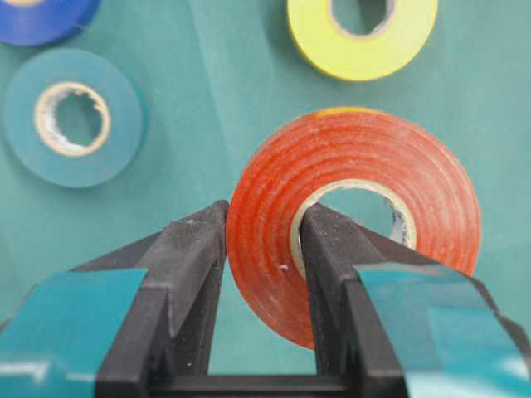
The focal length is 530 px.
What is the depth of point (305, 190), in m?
0.136
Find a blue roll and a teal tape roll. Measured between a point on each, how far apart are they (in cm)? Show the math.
Blue roll: pixel (31, 22), depth ~ 26.3 cm
Teal tape roll: pixel (58, 74), depth ~ 26.9 cm
Difference in the image plane ~ 2.7 cm
Depth difference = 26.9 - 26.3 = 0.6 cm
Distance = sqrt(difference in the image plane**2 + depth difference**2) = sqrt(2.7**2 + 0.6**2) = 2.8 cm
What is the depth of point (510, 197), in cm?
30.4
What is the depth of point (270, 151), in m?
0.134
